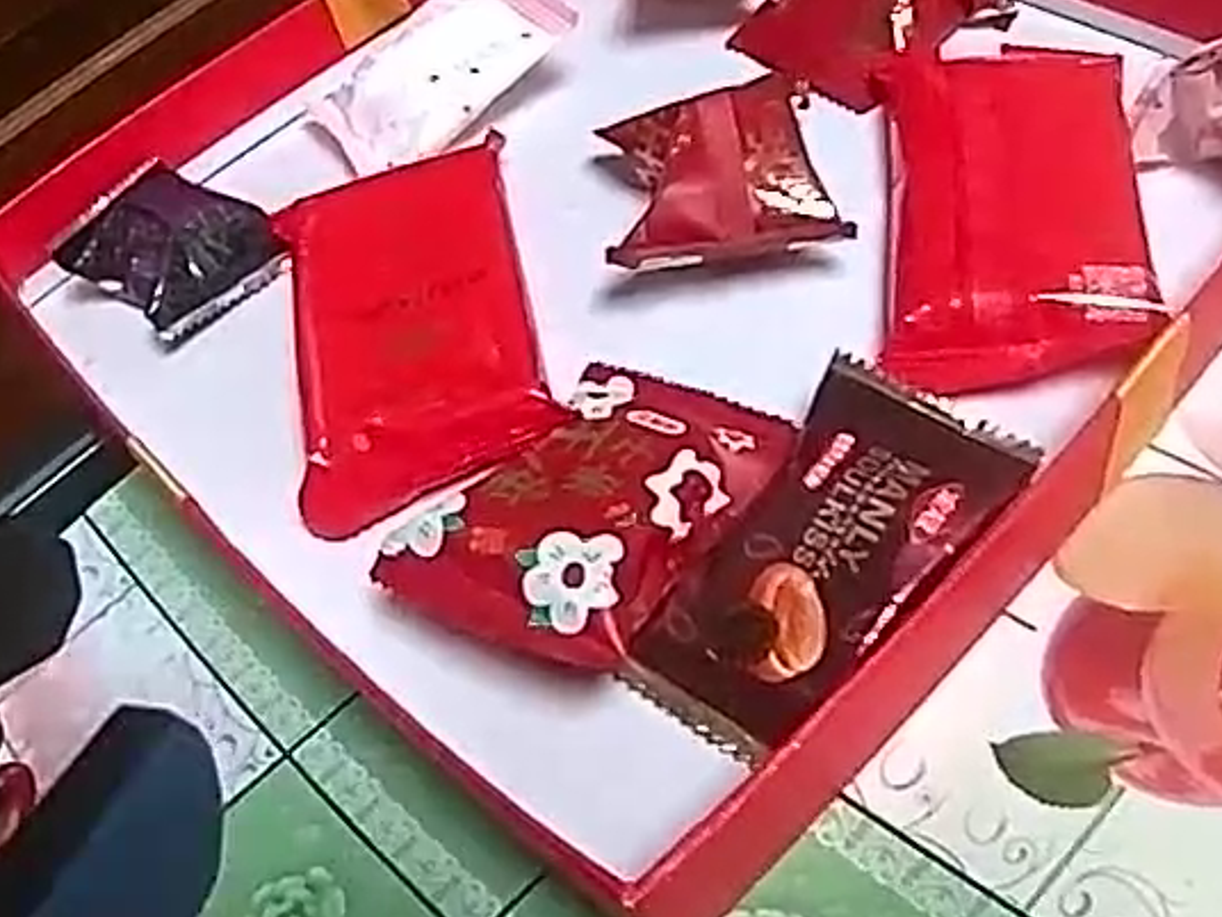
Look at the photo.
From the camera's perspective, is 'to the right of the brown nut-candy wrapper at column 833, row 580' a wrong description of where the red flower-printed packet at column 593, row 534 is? Yes.
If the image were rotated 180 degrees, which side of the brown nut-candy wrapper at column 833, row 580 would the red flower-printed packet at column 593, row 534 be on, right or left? Right.
